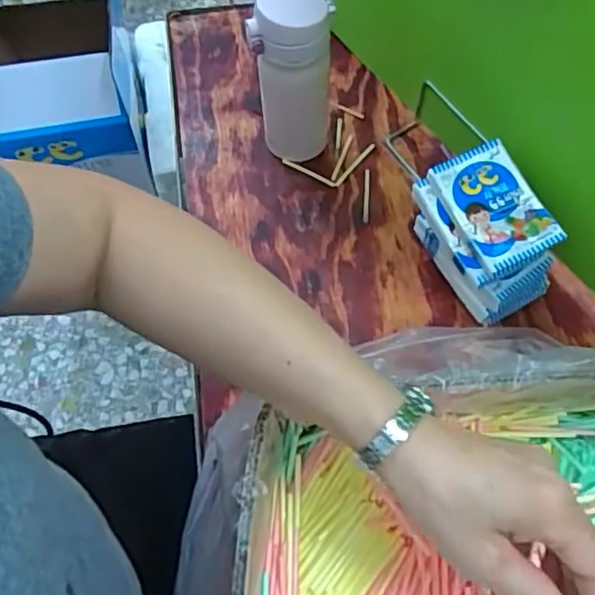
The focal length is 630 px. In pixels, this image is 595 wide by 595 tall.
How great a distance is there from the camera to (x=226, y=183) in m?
0.658

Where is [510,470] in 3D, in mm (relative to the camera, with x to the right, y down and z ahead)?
(105, 80, 320)

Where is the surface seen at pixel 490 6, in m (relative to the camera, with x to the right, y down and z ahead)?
(0.204, -0.306, 0.604)

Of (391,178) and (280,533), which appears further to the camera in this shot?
(391,178)

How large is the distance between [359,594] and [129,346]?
2.941ft

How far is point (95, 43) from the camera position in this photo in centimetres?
103.5

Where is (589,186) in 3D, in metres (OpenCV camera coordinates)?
(0.389, -0.150, 0.797)

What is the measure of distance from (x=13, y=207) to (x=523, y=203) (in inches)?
15.29

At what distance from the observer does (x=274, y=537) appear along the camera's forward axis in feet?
1.423

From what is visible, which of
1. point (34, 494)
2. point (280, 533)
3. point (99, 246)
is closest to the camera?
point (34, 494)

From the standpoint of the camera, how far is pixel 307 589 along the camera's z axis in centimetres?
42.5

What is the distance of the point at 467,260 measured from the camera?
524 millimetres

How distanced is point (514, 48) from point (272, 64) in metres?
0.307

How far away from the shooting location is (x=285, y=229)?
62.8cm

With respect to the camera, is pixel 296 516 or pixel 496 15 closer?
pixel 296 516

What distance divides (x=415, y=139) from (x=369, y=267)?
0.170 meters

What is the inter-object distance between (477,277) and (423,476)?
0.772 feet

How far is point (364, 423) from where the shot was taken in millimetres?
335

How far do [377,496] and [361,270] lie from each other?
231mm

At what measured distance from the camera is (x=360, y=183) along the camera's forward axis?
25.62 inches

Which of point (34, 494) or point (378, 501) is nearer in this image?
point (34, 494)

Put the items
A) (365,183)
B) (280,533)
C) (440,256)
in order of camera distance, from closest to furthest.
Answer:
(280,533)
(440,256)
(365,183)

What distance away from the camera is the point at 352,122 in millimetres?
681
